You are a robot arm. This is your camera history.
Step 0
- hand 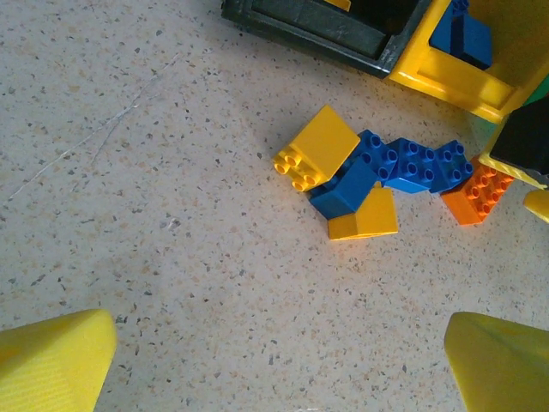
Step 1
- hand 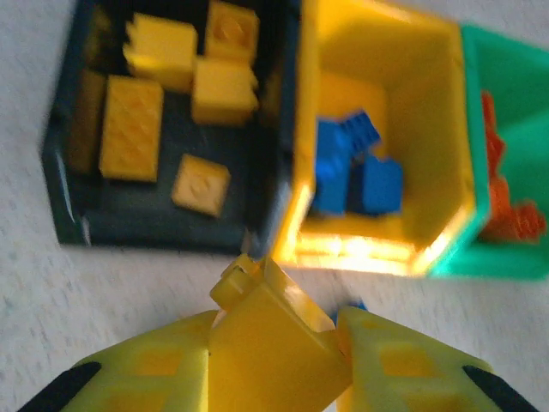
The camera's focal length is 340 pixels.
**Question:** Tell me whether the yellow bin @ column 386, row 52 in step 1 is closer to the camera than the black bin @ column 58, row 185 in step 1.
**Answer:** no

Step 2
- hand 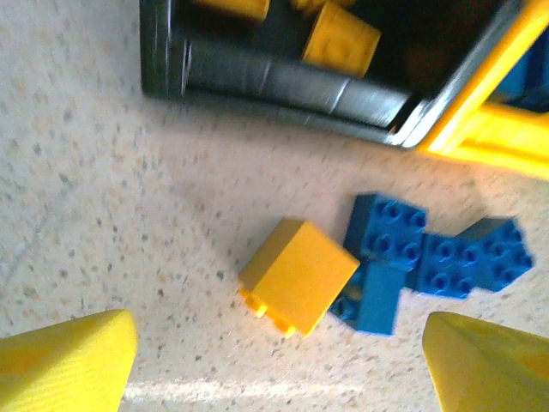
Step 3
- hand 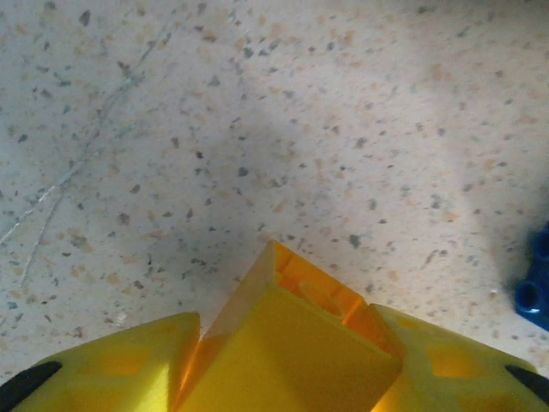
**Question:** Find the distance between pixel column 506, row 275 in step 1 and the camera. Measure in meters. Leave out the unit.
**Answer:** 0.266

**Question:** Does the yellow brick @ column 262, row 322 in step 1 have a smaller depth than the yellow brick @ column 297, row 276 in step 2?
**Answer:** yes

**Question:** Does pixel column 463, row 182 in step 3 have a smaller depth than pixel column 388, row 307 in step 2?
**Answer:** yes

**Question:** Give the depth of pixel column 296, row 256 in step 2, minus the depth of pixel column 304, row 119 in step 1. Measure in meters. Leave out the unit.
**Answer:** -0.049

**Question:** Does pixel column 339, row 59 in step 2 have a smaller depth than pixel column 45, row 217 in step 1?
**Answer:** yes

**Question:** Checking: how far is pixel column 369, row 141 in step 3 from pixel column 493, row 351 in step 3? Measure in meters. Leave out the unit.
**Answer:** 0.059

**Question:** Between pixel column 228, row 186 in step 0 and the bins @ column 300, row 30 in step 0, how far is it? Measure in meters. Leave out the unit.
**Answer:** 0.106

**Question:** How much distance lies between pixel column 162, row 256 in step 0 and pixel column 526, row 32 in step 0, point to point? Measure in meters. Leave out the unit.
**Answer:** 0.319

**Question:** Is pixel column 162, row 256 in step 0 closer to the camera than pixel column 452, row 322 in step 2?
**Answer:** no

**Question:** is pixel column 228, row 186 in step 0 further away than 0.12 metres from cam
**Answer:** yes

